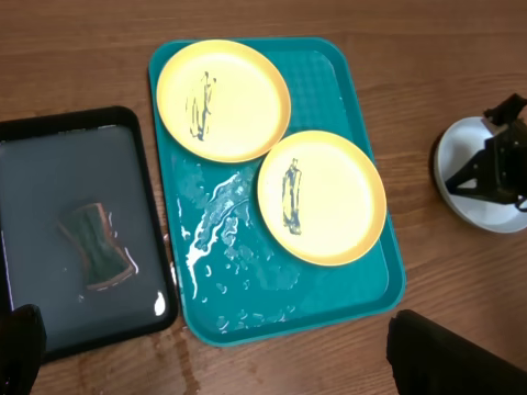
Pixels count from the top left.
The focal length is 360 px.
If the robot picked up the dark sponge, which way would it have to carry it in the image to reach the black tray at (42,177), down or up?
Up.
Horizontally speaking, would a leftward step take the gripper toward the dark sponge?
Yes.
For horizontal alignment with the stationary gripper, must the black tray at (42,177) be moved to the left?
No.
